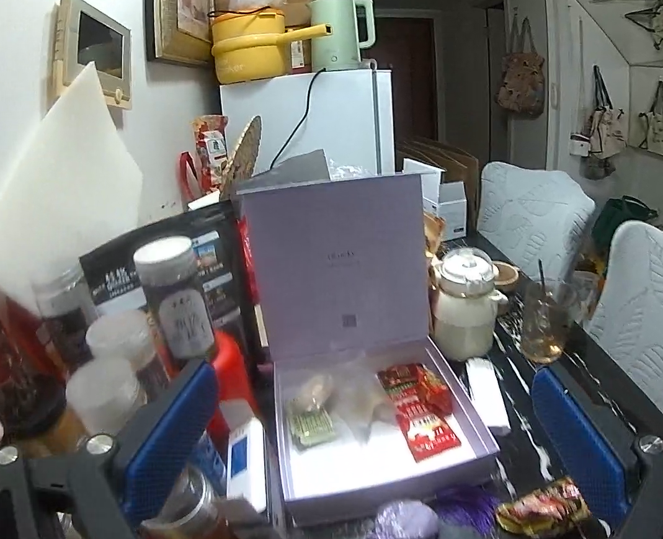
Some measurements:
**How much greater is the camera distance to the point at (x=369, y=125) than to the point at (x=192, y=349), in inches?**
That's about 28.5 inches.

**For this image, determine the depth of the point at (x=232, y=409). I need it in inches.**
14.1 inches.

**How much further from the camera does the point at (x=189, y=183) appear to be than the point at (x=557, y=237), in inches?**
About 8.9 inches.

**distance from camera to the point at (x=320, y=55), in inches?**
The depth is 39.0 inches.

